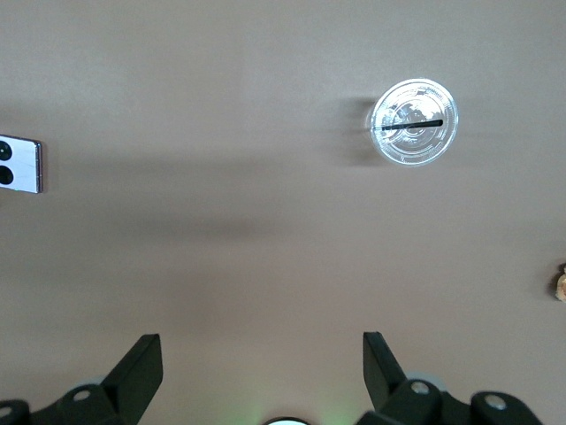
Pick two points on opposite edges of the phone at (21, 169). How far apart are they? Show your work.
True span ≈ 8.6 cm
Edges: (21, 138), (21, 190)
Apparent span = 190 − 138 = 52 px
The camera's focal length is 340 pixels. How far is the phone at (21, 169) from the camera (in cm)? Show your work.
Depth = focal length × true span ÷ apparent span = 340 × 8.6 ÷ 52 = 56.2 cm
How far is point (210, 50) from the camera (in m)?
0.50
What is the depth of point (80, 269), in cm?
61.2
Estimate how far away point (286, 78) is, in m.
0.51
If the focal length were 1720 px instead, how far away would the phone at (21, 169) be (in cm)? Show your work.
Depth = focal length × true span ÷ apparent span = 1720 × 8.6 ÷ 52 = 284.5 cm
